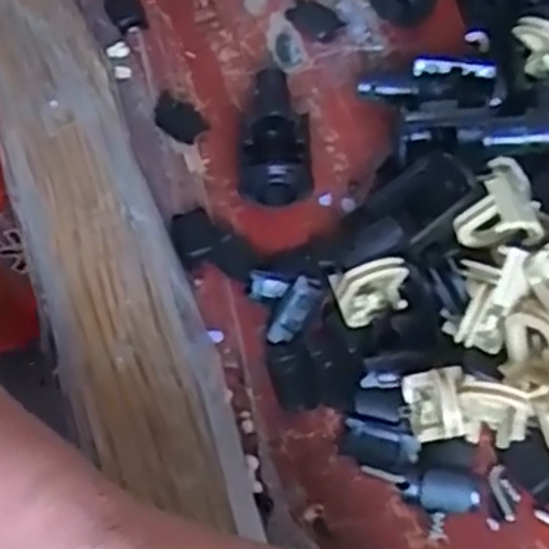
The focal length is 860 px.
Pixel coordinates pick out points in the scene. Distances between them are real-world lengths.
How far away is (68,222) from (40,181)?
0.022 meters

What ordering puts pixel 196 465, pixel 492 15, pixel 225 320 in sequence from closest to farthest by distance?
pixel 196 465, pixel 225 320, pixel 492 15

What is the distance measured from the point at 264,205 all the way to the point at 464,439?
0.348 feet

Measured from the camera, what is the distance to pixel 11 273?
37.30 inches

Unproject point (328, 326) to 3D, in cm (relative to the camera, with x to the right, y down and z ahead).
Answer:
(1.8, 1.7, 29.2)

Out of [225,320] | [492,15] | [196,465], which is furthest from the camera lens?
[492,15]

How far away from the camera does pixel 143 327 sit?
280 millimetres

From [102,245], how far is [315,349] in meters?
0.080

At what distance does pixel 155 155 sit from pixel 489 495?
167 mm

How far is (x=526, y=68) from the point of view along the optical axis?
318mm

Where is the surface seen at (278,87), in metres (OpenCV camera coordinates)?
(0.002, -0.069, 0.315)

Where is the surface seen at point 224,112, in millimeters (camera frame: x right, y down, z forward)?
(-20, -63, 332)

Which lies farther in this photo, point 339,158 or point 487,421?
point 339,158

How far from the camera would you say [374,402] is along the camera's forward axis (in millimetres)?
281

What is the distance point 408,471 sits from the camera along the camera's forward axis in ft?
0.899

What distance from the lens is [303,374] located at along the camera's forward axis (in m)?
0.287

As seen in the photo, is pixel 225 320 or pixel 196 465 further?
pixel 225 320

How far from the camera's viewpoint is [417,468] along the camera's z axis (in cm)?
27.4

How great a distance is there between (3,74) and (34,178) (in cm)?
4.9

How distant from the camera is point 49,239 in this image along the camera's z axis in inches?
11.68

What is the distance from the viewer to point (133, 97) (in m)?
0.333

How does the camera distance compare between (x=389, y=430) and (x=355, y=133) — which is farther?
(x=355, y=133)
